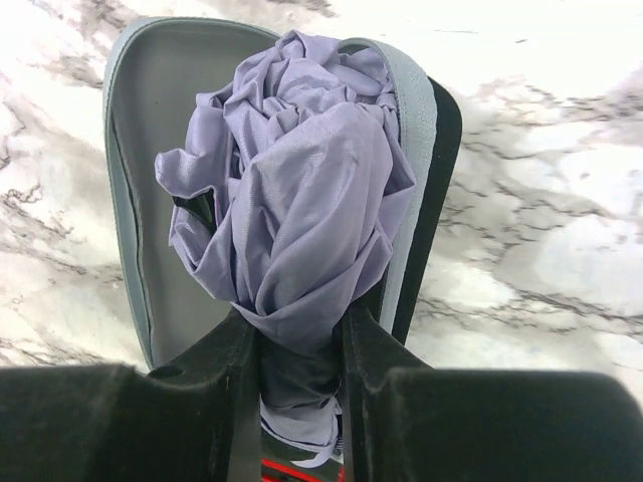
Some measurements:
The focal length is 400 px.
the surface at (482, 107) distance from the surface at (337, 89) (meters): 0.094
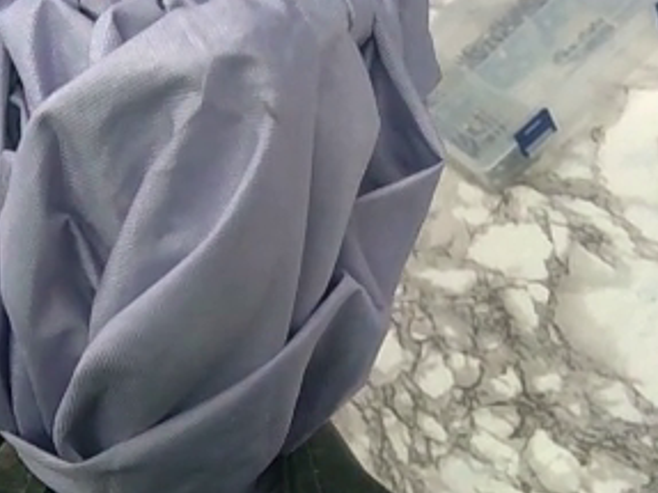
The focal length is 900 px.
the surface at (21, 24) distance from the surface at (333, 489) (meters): 0.066
